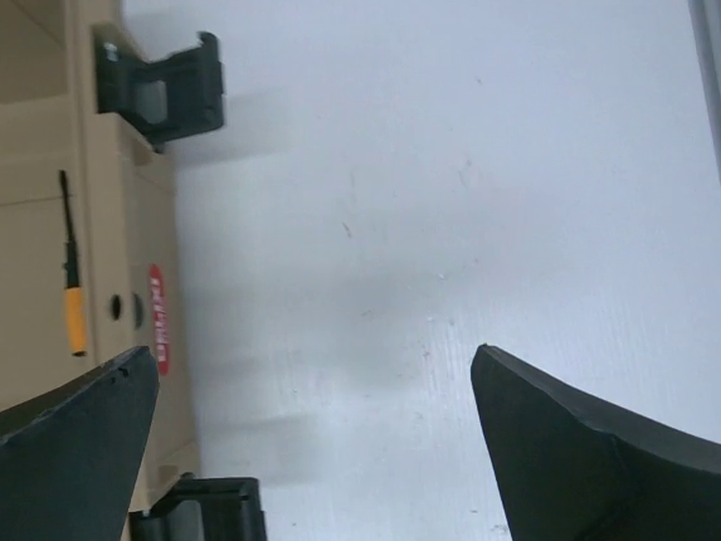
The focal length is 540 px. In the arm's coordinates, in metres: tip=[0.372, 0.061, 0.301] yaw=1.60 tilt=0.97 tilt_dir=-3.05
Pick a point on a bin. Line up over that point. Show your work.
Bin: at (95, 188)
Where the gripper would land: (352, 343)
Error right in the image ≈ -0.128 m
Error up in the image ≈ 0.084 m
Image right, in the arm's axes = (cos(yaw), sin(yaw)) = (cos(1.60), sin(1.60)) = (-0.029, 1.000)
Image up, in the arm's axes = (-sin(yaw), cos(yaw)) = (-1.000, -0.029)
Move = error right * image right + error up * image up = -0.128 * (-0.029, 1.000) + 0.084 * (-1.000, -0.029) = (-0.080, -0.130) m
Target = tip + move = (0.372, 0.061) + (-0.080, -0.130) = (0.292, -0.069) m
Distance to move = sqrt((-0.080)^2 + (-0.130)^2) = 0.153 m
Lined up to begin with (within 0.02 m)? 0.153 >= 0.02, so no
